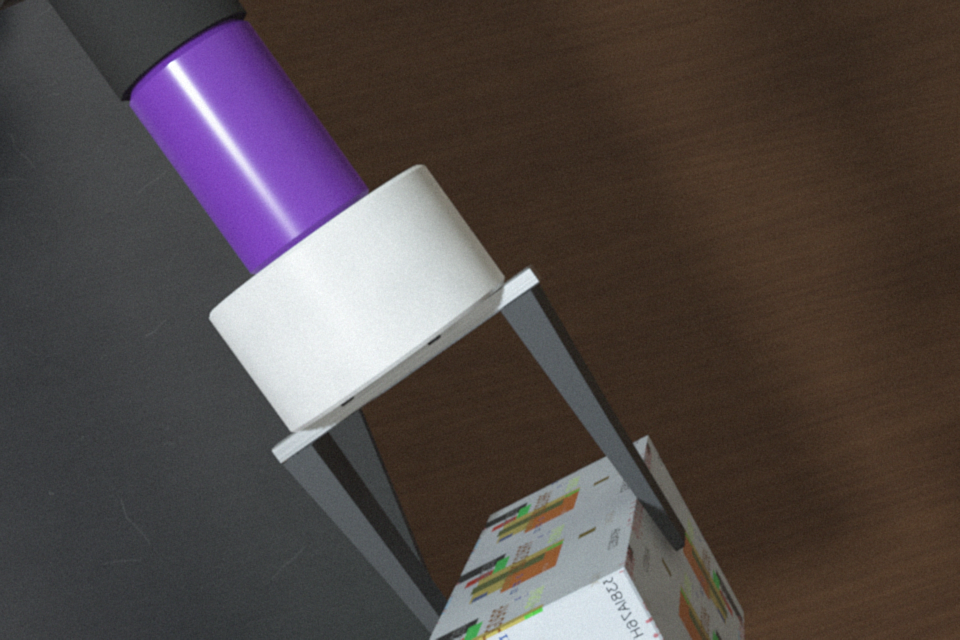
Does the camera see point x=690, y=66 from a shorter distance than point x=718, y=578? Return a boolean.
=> false
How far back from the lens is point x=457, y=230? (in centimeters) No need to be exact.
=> 57 centimeters
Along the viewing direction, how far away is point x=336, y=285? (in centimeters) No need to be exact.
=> 55 centimeters
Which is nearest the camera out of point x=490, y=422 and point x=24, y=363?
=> point x=24, y=363
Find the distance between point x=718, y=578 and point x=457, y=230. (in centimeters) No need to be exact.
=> 18 centimeters
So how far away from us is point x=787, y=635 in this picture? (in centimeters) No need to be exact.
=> 153 centimeters
